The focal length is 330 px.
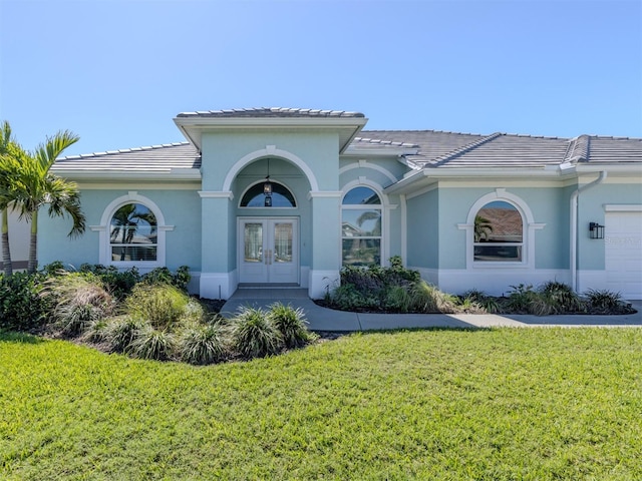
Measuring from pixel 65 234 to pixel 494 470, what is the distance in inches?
487

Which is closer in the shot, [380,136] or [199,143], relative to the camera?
[199,143]

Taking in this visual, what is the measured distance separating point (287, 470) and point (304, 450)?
28 centimetres

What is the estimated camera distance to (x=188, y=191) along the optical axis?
415 inches

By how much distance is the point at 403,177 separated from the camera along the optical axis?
1134 cm

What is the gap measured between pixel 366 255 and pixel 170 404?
9041mm

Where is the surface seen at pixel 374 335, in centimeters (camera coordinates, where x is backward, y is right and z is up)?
(-630, 103, -182)

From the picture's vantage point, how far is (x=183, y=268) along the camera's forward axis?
10.1m

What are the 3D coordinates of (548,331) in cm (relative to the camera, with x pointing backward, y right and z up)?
(-664, 459, -183)

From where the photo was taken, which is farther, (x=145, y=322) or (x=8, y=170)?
(x=8, y=170)

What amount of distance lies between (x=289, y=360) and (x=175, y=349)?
1.96 m

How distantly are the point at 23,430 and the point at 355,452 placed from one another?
135 inches

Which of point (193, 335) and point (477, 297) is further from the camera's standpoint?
point (477, 297)

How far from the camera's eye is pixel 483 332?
21.6 feet

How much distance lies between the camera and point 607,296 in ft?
28.7

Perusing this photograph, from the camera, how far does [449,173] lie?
9.52 meters

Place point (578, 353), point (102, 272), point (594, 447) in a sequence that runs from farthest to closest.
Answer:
point (102, 272) > point (578, 353) > point (594, 447)

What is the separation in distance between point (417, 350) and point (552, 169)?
7426mm

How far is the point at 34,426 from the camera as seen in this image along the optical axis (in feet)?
11.3

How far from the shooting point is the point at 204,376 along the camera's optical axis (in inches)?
180

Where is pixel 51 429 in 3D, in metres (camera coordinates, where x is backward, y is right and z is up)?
(-3.40, -2.79, -1.96)

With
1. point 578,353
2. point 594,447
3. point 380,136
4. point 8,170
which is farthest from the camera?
point 380,136

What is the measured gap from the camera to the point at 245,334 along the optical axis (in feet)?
17.9
